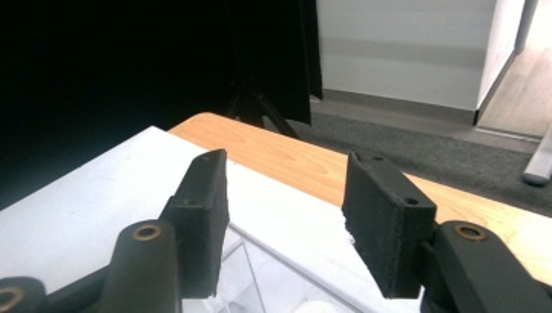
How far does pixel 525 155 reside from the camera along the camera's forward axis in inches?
51.91

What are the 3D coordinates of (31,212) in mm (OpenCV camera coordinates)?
(-296, 68, 384)

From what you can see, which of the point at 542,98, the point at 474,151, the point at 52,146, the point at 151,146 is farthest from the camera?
the point at 542,98

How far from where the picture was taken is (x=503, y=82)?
1788 mm

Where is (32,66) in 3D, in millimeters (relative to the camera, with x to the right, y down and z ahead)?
(-597, -221, 781)

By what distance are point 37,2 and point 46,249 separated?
711 mm

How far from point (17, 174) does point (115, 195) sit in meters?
0.633

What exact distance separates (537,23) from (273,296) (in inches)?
118.95

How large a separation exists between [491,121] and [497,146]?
174mm

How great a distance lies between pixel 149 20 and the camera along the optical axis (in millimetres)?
994

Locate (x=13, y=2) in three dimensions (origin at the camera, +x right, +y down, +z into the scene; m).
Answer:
(-0.598, -0.351, 0.720)

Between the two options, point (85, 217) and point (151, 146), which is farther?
point (151, 146)

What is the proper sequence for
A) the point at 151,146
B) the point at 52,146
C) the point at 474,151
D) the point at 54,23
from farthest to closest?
the point at 474,151 > the point at 52,146 > the point at 54,23 > the point at 151,146

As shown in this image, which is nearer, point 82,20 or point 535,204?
point 82,20

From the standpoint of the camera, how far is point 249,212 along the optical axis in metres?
0.337

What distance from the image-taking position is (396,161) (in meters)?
1.405

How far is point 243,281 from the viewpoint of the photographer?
0.183 m

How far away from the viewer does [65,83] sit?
848 millimetres

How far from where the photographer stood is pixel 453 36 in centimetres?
136.3

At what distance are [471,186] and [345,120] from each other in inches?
26.31

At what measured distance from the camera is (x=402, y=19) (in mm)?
1442

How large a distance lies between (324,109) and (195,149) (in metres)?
1.477

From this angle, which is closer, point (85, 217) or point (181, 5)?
point (85, 217)
